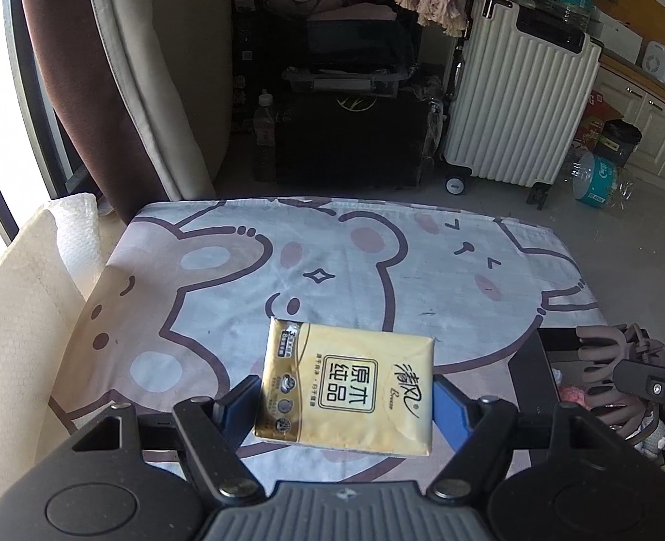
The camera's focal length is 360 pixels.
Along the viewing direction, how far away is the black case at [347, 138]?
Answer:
Along the camera's viewing axis, the black case at [347, 138] is 77.1 centimeters out.
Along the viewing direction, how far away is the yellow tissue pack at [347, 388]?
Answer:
Along the camera's viewing axis, the yellow tissue pack at [347, 388] is 13.5 centimeters out.
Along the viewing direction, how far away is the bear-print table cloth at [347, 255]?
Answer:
Along the camera's viewing axis, the bear-print table cloth at [347, 255] is 47.2 centimeters out.
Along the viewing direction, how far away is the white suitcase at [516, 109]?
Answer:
Along the camera's viewing axis, the white suitcase at [516, 109] is 74.4 centimeters out.
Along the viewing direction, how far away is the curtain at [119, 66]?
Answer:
Along the camera's viewing axis, the curtain at [119, 66] is 31.8 centimeters out.
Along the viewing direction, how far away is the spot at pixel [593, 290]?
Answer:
Along the camera's viewing axis, the spot at pixel [593, 290] is 71.3 centimeters out.
